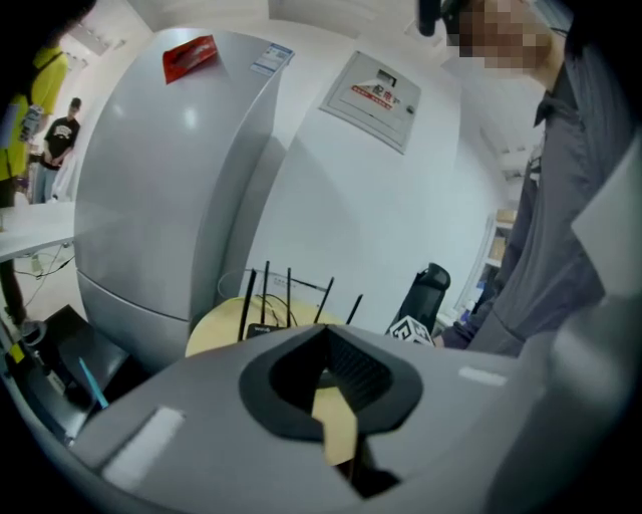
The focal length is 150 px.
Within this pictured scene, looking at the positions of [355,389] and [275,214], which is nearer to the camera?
[355,389]

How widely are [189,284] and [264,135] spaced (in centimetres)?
65.3

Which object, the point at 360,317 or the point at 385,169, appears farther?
the point at 360,317

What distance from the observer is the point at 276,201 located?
597 mm

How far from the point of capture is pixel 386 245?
704mm

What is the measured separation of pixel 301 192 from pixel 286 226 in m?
0.157

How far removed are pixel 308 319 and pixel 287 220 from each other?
0.416 meters

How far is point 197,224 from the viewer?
0.289 m

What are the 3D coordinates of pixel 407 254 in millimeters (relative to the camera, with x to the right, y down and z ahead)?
(454, -4, 732)

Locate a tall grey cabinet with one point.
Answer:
(172, 202)

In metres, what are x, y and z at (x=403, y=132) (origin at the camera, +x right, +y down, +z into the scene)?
(0.413, -0.619, 0.578)

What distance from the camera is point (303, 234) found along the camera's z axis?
64.2cm

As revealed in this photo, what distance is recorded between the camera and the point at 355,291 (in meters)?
0.739

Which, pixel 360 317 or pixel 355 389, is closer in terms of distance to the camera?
pixel 355 389

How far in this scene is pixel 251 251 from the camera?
630mm

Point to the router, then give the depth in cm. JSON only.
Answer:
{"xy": [263, 326], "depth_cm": 37.6}

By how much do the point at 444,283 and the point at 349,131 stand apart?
45.45 inches

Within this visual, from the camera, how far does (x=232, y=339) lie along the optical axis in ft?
1.095

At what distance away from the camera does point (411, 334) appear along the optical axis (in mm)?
253
